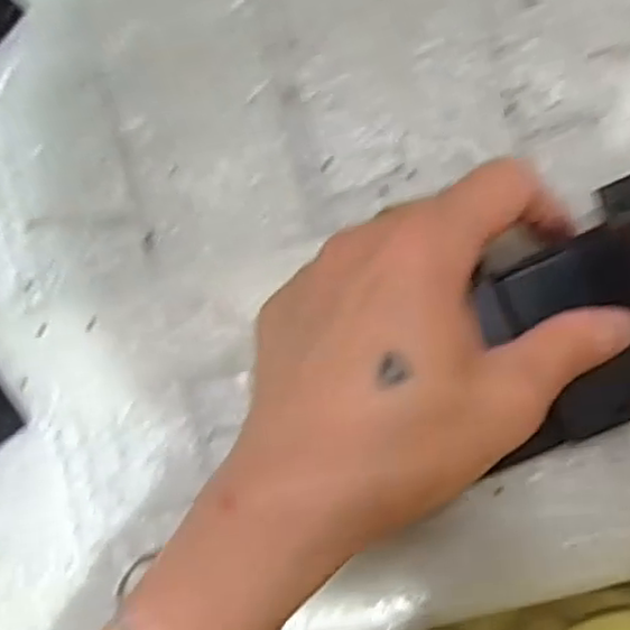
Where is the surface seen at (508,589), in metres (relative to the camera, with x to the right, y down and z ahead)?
(0.068, 0.096, 0.256)

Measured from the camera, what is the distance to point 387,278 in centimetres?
20.1

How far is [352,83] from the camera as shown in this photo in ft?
0.93

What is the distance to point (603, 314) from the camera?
22.6 cm

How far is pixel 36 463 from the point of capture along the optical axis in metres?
0.28

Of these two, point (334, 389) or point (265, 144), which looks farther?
point (265, 144)

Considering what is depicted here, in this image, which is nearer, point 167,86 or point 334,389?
point 334,389

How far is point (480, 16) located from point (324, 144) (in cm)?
6.9

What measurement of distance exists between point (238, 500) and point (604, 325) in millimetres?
119

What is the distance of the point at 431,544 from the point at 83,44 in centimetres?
22.1

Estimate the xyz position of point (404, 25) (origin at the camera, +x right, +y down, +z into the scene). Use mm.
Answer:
(31, -100, 283)

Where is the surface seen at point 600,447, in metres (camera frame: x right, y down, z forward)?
(0.099, 0.047, 0.260)

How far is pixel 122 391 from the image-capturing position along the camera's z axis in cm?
28.2

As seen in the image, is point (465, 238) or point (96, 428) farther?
point (96, 428)

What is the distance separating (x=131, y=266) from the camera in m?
0.29

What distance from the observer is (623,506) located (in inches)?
10.07

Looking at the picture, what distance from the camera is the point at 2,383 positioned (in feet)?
0.93

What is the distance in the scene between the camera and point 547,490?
0.849ft

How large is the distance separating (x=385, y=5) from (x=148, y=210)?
111mm

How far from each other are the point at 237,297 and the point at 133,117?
7.7 centimetres

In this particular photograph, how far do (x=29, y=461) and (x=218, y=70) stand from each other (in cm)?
16.0
